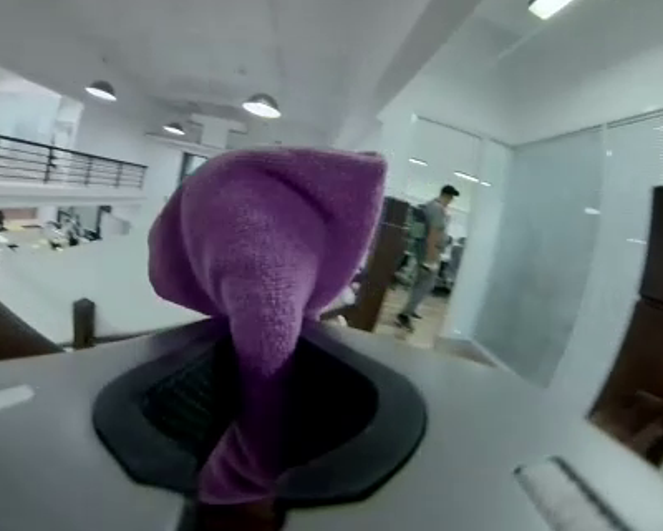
What is the Euclidean distance between the point at x=456, y=87 and the point at x=176, y=160? I need it in cm. Answer in a sentence. In the real scene, the point at x=456, y=87 and the point at x=176, y=160 are separated by 750 centimeters, point to point.
what depth is the point at x=176, y=160 at
I need it in cm. Answer in a sentence. The range from the camera to the point at x=176, y=160 is 618 centimeters.
Let me know the depth of the point at x=456, y=87. I need it in cm. Answer in a sentence. From the lens, the point at x=456, y=87 is about 225 centimeters away.
What's nearer the camera in this picture, the point at x=415, y=161 or the point at x=67, y=324? Answer in a sentence. Looking at the point at x=415, y=161 and the point at x=67, y=324, what sits nearer the lens is the point at x=67, y=324.
which is nearer, the point at x=441, y=105 or the point at x=484, y=314
Answer in a sentence. The nearer to the camera, of the point at x=441, y=105 and the point at x=484, y=314, is the point at x=441, y=105.
